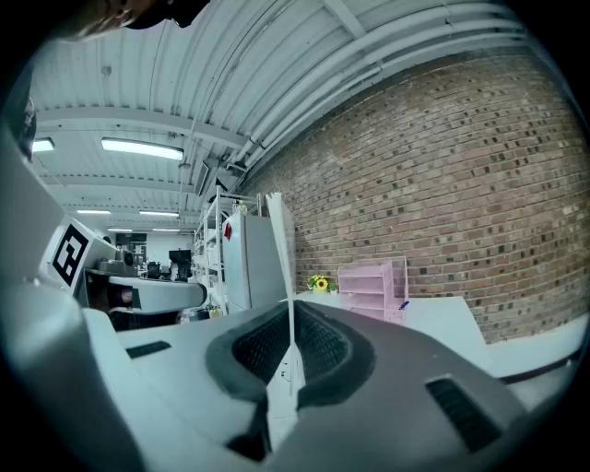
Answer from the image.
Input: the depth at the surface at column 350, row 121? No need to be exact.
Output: Approximately 40 inches.
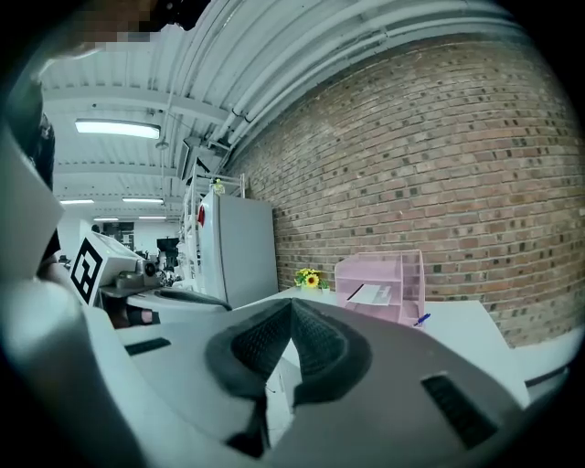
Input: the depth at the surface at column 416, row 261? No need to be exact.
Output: Approximately 22 inches.
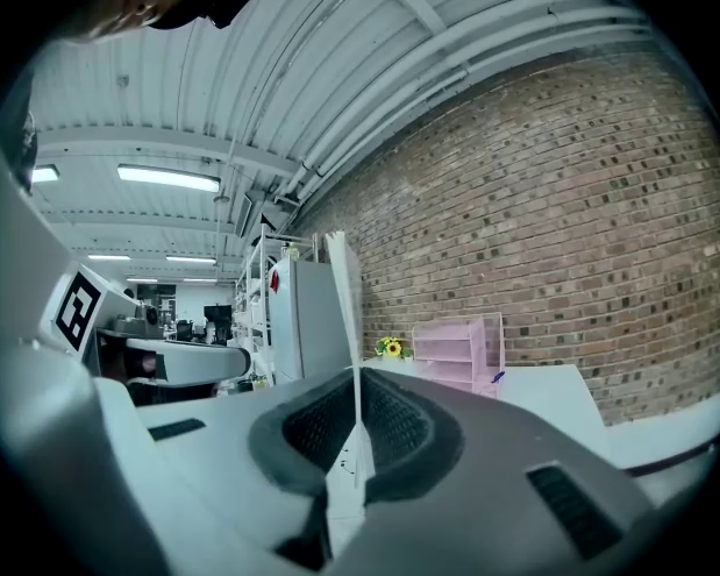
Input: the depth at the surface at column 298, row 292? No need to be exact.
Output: Approximately 44 inches.
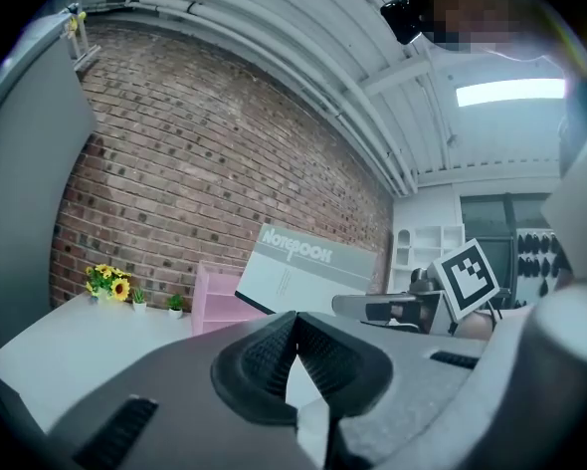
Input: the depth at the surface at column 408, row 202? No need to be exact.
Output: Approximately 88 inches.
